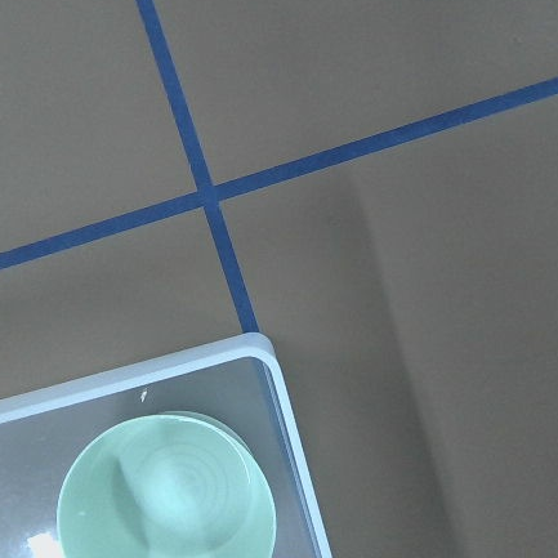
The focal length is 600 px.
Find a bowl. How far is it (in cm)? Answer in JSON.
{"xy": [169, 495], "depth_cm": 37.0}
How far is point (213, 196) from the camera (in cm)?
36.4
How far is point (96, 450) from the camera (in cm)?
36.4
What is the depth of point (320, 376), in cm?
36.8
